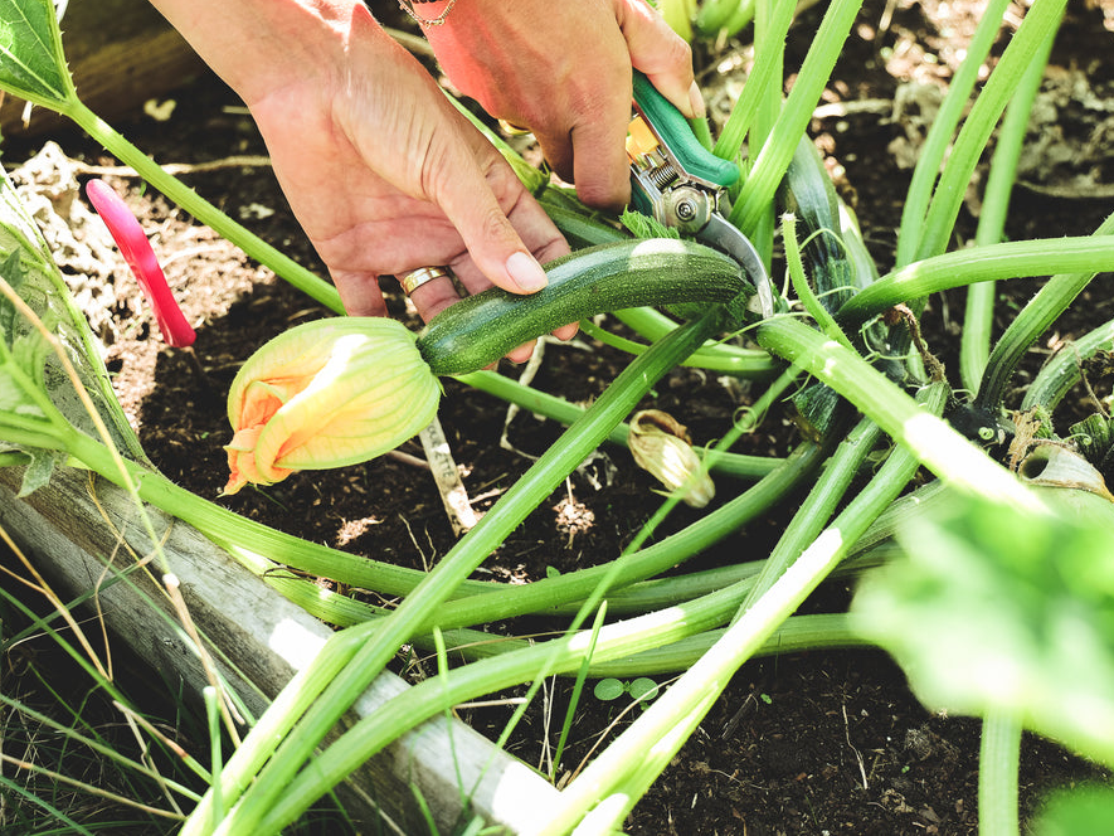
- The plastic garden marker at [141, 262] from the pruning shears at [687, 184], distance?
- 0.312 m
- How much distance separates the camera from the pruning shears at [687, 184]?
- 0.752 m
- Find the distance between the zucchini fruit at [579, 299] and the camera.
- 0.690 m
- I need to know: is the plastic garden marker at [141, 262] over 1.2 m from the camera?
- nope
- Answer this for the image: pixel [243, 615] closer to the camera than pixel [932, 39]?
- yep
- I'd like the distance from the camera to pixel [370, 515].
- 0.836 m
